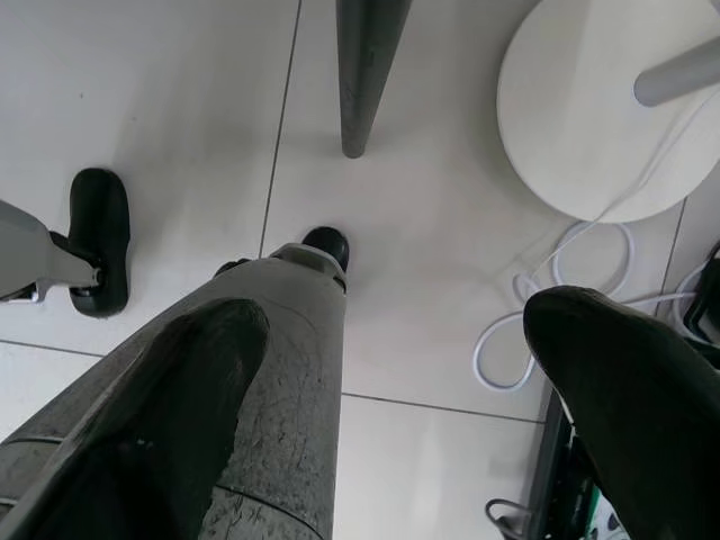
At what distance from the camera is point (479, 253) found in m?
0.612

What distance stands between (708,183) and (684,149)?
0.251ft

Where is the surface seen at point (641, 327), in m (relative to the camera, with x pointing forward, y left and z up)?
(0.072, -0.045, -0.011)

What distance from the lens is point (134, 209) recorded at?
0.587 metres

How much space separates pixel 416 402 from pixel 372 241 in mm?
232

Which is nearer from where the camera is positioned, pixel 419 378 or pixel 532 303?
pixel 532 303

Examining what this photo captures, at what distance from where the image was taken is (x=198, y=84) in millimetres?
578

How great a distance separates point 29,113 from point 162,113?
0.542 ft

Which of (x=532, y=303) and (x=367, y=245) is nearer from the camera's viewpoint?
(x=532, y=303)

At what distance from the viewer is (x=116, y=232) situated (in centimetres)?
58.2

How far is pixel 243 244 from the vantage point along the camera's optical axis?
592mm

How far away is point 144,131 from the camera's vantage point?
58.1 centimetres

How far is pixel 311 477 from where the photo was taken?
0.351 ft

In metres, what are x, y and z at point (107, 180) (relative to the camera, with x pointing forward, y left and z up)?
(0.577, 0.320, 0.103)

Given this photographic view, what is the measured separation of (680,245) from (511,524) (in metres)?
0.466

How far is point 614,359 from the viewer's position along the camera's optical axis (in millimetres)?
75

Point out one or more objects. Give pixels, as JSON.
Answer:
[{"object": "dark table leg", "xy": [367, 69]}]
